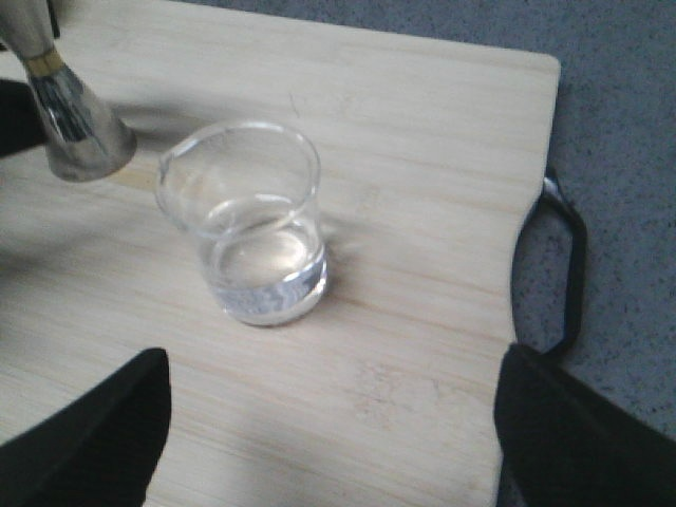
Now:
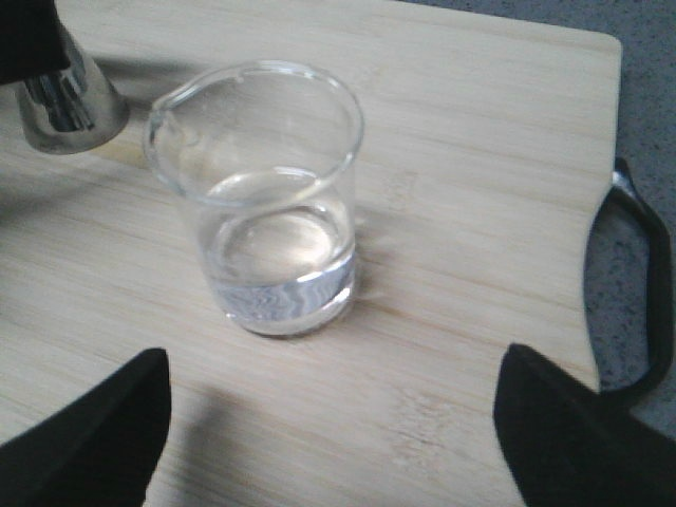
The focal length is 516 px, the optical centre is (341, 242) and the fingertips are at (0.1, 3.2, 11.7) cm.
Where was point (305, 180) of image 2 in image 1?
[282, 205]
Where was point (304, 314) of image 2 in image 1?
[285, 308]
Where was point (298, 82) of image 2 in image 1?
[271, 134]
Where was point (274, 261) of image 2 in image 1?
[260, 267]
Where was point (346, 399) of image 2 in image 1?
[320, 371]
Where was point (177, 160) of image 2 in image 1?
[180, 196]
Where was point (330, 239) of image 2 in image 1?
[304, 247]
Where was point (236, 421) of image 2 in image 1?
[234, 391]
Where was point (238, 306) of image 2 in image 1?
[232, 304]
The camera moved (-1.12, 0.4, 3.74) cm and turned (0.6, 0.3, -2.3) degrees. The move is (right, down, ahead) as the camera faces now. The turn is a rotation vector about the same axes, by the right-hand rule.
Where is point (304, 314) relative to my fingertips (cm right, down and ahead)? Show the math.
In image 1: (285, 308)
Lens distortion: small
With the camera's turn undone = (285, 308) rotated by (-0.6, -0.3, 2.3) degrees = (279, 311)
Parallax in x = 279 − 304 = -25 px
Pixels from centre = 279 − 341 = -62 px
Depth = (focal length × move right − pixels from centre × move ahead) / parallax = (516 × (-1.12) − (-62) × 3.74) / (-25) = (-577.92 − (-231.88)) / (-25) = -346.04 / (-25) = 13.8 cm
Right of the camera = (x − centre x) × depth / focal length = (304 − 341) × 13.8 / 516 = -1.0 cm
Down from the camera = (y − centre y) × depth / focal length = (314 − 242) × 13.8 / 516 = 1.9 cm
Offset = (right, down, depth) − fingertips = (-1.0, 1.9, 13.8) − (0.1, 3.2, 11.7) = (-1.1, -1.3, 2.1) cm
Between the fingers? no
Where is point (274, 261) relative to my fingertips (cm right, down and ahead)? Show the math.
In image 1: (260, 267)
Lens distortion: small
With the camera's turn undone = (260, 267) rotated by (-0.6, -0.3, 2.3) degrees = (256, 269)
Parallax in x = 256 − 274 = -18 px
Pixels from centre = 256 − 341 = -85 px
Depth = (focal length × move right − pixels from centre × move ahead) / parallax = (516 × (-1.12) − (-85) × 3.74) / (-18) = (-577.92 − (-317.9)) / (-18) = -260.02 / (-18) = 14.4 cm
Right of the camera = (x − centre x) × depth / focal length = (274 − 341) × 14.4 / 516 = -1.9 cm
Down from the camera = (y − centre y) × depth / focal length = (261 − 242) × 14.4 / 516 = 0.5 cm
Offset = (right, down, depth) − fingertips = (-1.9, 0.5, 14.4) − (0.1, 3.2, 11.7) = (-2.0, -2.7, 2.7) cm
Between the fingers? no
